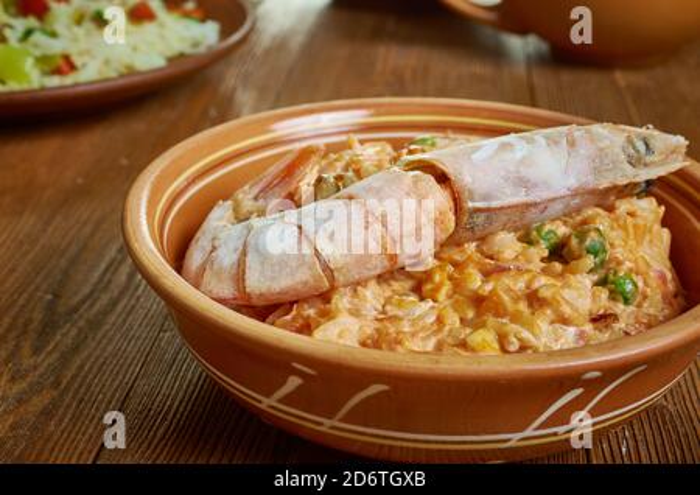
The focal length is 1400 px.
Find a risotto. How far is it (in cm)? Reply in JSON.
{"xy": [501, 280], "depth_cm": 34.5}
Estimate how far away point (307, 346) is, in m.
0.31
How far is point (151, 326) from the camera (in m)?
0.41
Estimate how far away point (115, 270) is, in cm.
44.2
